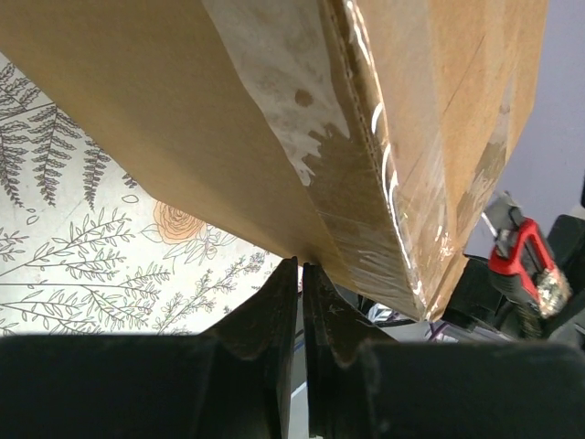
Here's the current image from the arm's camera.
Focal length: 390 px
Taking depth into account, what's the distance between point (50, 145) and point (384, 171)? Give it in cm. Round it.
I get 16 cm.
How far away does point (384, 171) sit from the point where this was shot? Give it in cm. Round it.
Close to 8 cm.
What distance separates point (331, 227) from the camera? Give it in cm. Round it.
Roughly 11 cm from the viewpoint.
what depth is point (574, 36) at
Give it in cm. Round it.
Around 60 cm.
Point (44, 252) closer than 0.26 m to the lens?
Yes.
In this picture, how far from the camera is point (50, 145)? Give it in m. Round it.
Roughly 0.18 m.
